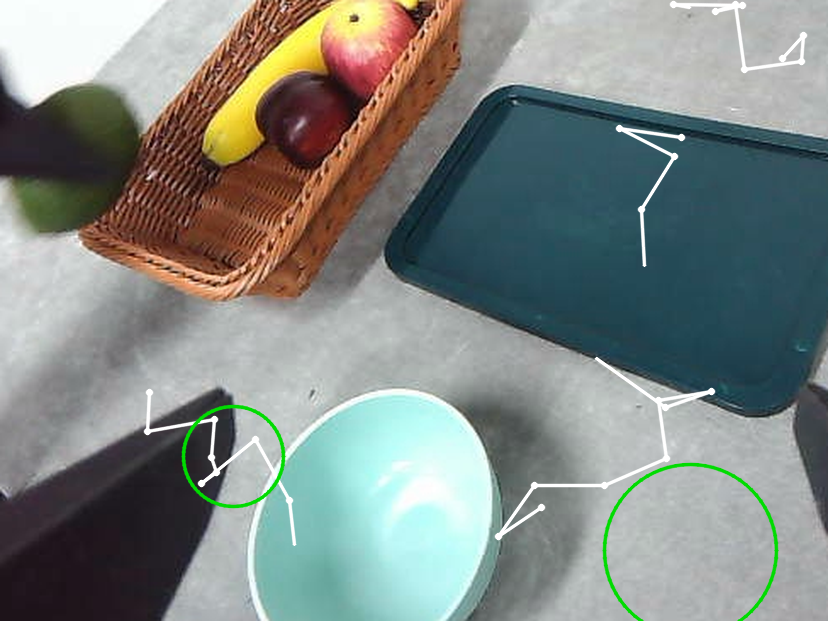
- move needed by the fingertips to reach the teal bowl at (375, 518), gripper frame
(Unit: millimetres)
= 71 left; 208 down; 206 forward
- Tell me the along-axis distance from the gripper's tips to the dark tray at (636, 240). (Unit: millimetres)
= 299
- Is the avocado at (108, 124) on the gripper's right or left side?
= left
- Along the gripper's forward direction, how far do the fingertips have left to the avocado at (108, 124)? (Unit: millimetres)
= 285
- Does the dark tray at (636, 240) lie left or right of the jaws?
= right
